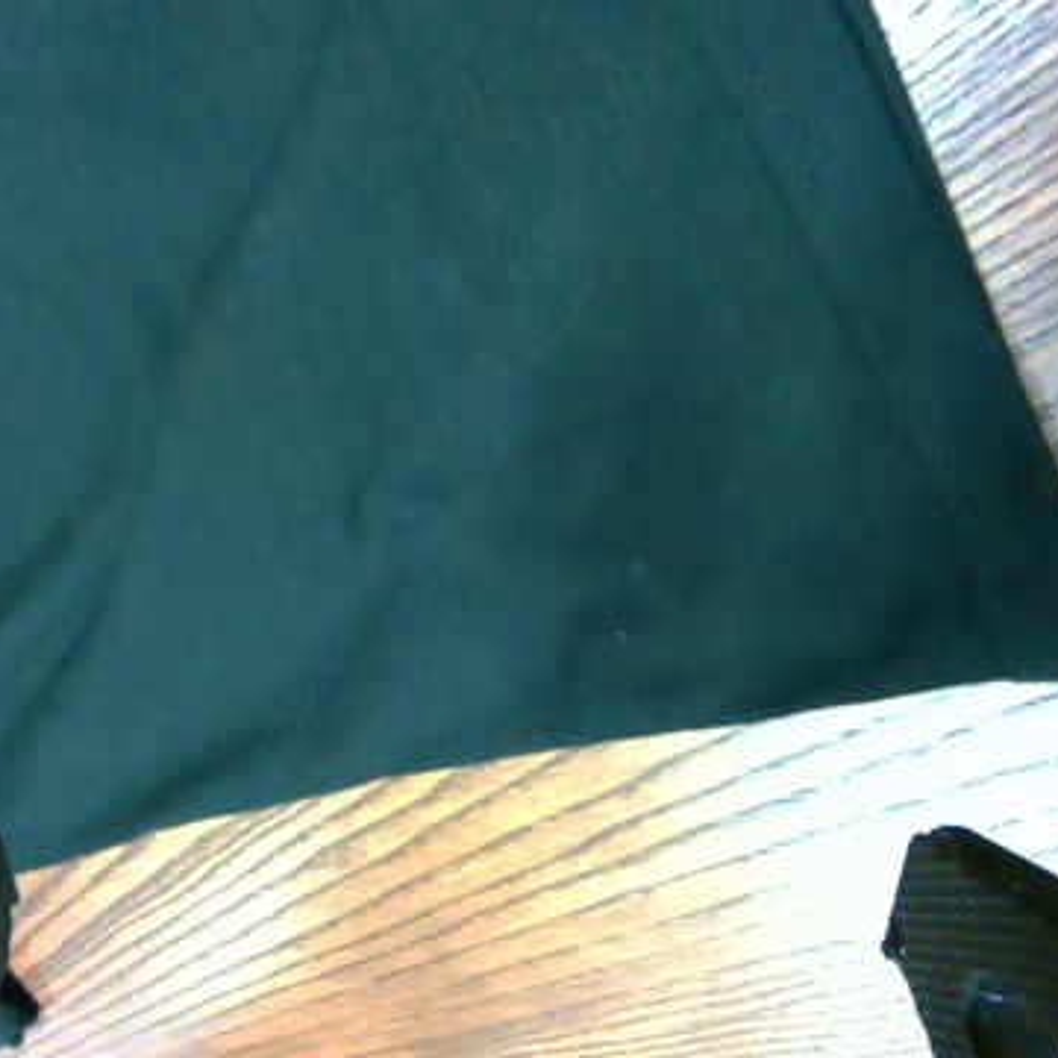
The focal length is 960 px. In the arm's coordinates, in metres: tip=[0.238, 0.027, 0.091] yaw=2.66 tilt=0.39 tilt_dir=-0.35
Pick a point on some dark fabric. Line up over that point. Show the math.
Dark fabric: at (248, 401)
Spot straight below the gripper: (660, 483)
Gap right in the image ≈ -0.090 m
Gap up in the image ≈ 0.004 m
Image right, in the arm's axes = (cos(yaw), sin(yaw)) = (cos(2.66), sin(2.66)) = (-0.886, 0.463)
Image up, in the arm's axes = (-sin(yaw), cos(yaw)) = (-0.463, -0.886)
Move = gap right × image right + gap up × image up = -0.090 × (-0.886, 0.463) + 0.004 × (-0.463, -0.886) = (0.078, -0.045) m
Target = tip + move = (0.238, 0.027) + (0.078, -0.045) = (0.316, -0.018) m
Length of the move = √(0.078² + (-0.045)²) = 0.090 m
Lined up to begin with (within 0.02 m)? 0.090 ≥ 0.02, so no
